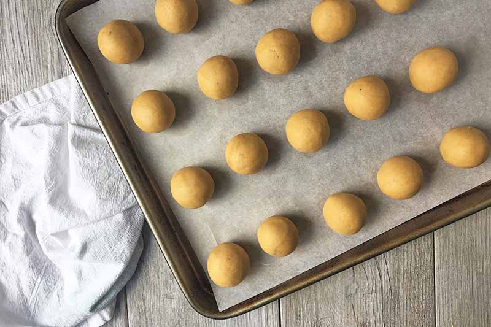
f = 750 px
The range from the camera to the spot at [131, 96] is 49.6cm.
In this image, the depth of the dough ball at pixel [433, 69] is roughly 46.8cm.
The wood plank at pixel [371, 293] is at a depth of 52.8cm.
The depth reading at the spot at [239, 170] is 48.4cm.
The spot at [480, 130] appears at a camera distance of 48.3cm.
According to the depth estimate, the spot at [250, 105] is 49.5cm from the camera.
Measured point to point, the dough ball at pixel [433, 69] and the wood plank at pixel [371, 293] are 16.5cm apart.
